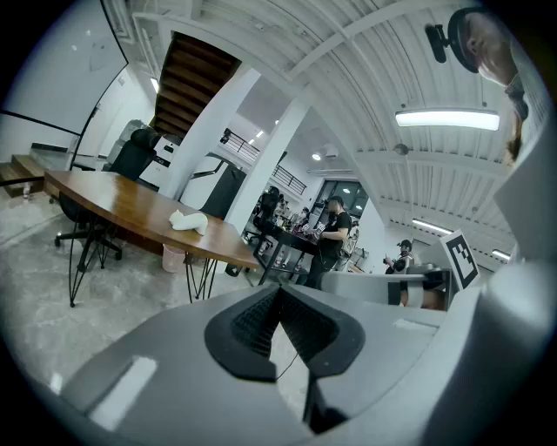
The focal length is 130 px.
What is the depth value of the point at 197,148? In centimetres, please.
I'd say 163.4 centimetres.
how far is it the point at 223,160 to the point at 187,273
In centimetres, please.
151.7 centimetres
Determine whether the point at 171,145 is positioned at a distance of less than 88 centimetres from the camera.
No.
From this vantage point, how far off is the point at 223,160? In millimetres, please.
About 1616 millimetres from the camera.
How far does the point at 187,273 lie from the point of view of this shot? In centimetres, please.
Looks like 61.8 centimetres.
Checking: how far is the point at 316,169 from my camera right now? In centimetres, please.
It's about 721.5 centimetres away.
